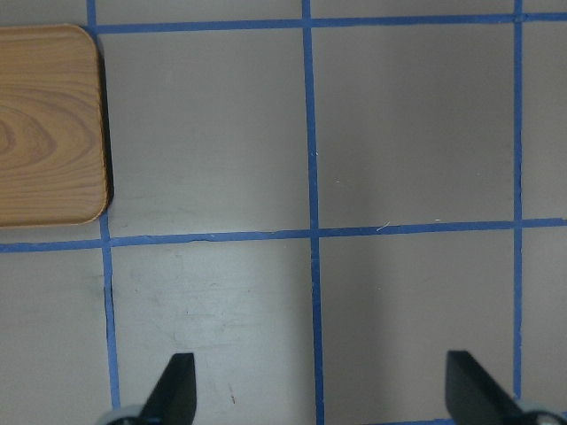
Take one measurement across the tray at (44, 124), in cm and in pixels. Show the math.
Real size ≈ 22.3 cm
Edges: (56, 25), (56, 224)
Size in pixels = 224 - 25 = 199 px
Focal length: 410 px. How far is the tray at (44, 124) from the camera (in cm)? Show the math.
Depth = focal length · real size / size in pixels = 410 · 22.3 / 199 = 45.9 cm
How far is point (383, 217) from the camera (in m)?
0.480
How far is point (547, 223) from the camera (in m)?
0.485
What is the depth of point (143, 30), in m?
0.461
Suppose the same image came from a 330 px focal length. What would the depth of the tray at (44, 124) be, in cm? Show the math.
Depth = focal length · real size / size in pixels = 330 · 22.3 / 199 = 37.0 cm
